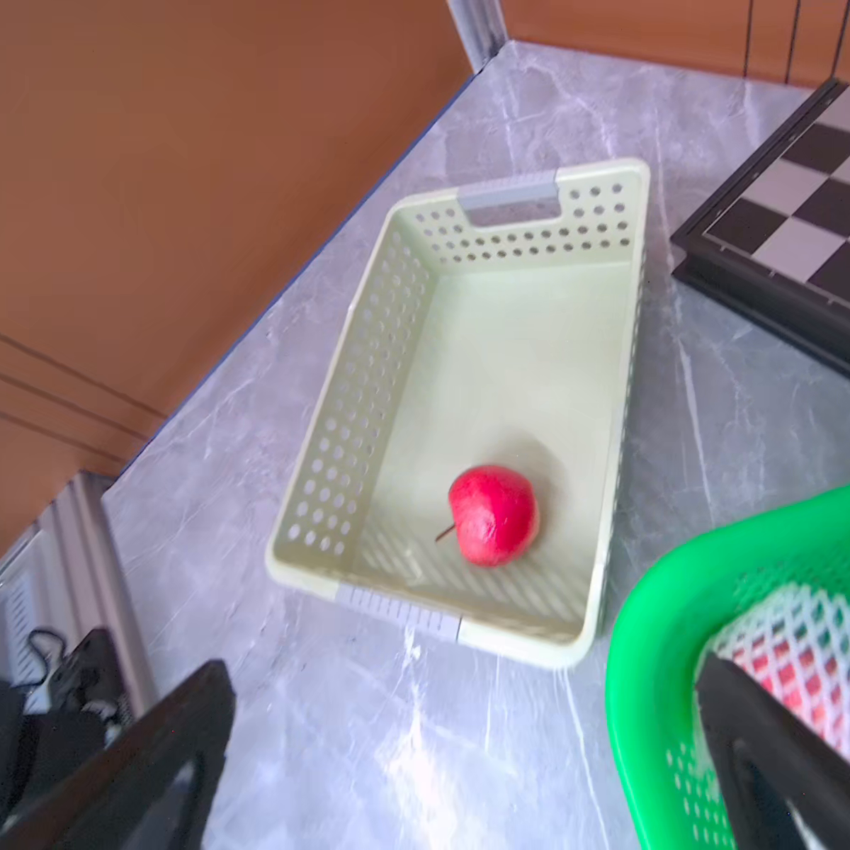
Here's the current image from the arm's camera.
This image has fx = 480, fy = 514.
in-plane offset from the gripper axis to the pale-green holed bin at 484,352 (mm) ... right by 11; down by 47
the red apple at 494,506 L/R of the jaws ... right
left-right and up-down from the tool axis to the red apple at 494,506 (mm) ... right by 13; down by 83
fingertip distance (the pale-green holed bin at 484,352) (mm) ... 323
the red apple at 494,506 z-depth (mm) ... 282
